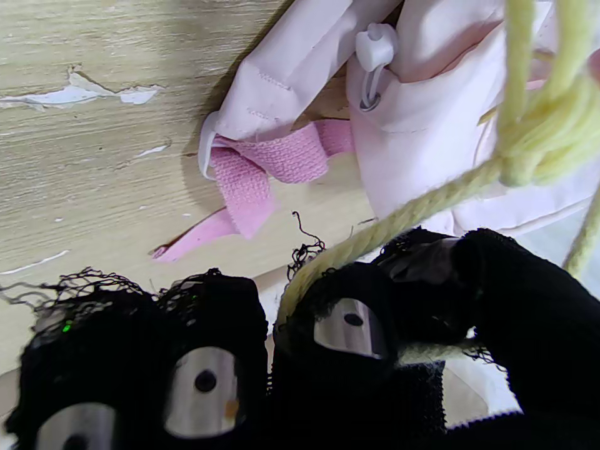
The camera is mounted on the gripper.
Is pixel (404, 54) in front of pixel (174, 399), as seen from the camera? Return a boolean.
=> False
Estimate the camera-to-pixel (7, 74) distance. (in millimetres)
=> ~104mm
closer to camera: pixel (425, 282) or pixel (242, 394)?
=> Pixel (242, 394)
